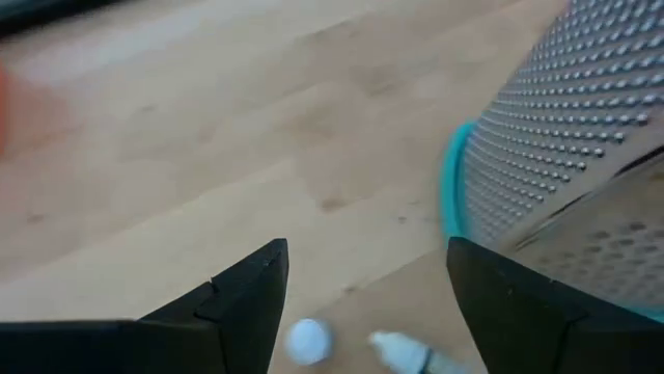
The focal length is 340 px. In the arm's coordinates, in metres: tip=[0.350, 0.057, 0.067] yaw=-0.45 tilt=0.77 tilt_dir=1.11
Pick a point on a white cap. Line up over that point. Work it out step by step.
White cap: at (309, 336)
Where the gripper would land: (353, 285)
Error right in the image ≈ -0.021 m
Error up in the image ≈ -0.026 m
Image right, in the arm's axes = (cos(yaw), sin(yaw)) = (cos(-0.45), sin(-0.45)) = (0.900, -0.435)
Image up, in the arm's axes = (-sin(yaw), cos(yaw)) = (0.435, 0.900)
Move = error right × image right + error up × image up = -0.021 × (0.900, -0.435) + (-0.026) × (0.435, 0.900) = (-0.030, -0.014) m
Goal = tip + move = (0.350, 0.057) + (-0.030, -0.014) = (0.320, 0.043) m
Length of the move = √((-0.030)² + (-0.014)²) = 0.033 m
Lined up before moving (within 0.02 m)? 0.033 ≥ 0.02, so no
